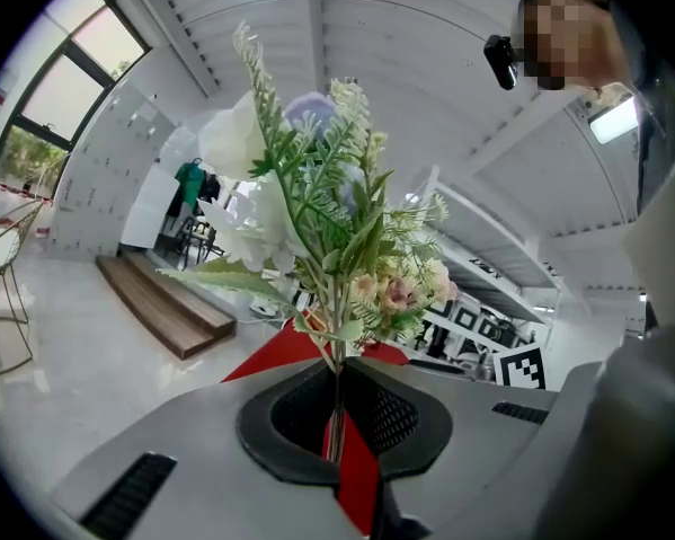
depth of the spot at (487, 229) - 1101 mm
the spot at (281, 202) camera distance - 100 mm
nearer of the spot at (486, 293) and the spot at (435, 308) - the spot at (435, 308)
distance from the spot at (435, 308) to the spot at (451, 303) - 149 mm
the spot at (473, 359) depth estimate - 1248 mm
